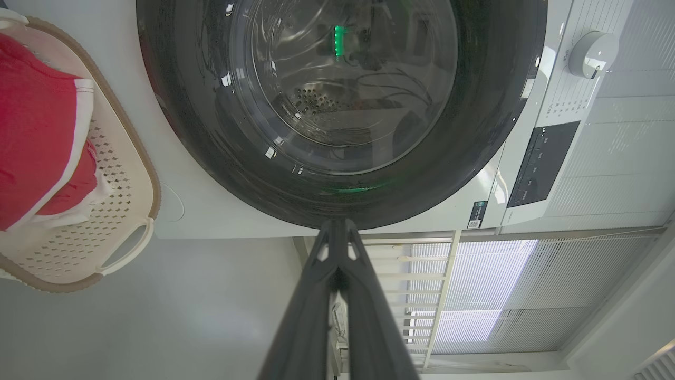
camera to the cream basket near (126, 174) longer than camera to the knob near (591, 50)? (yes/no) Yes
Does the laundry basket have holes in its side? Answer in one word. Yes
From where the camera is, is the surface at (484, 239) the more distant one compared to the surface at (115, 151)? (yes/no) Yes
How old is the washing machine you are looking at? I can't tell the machine's age from this photo.
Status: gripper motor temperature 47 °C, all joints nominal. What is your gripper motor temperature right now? My gripper motor temperature is 47 °C.
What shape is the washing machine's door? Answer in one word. Round
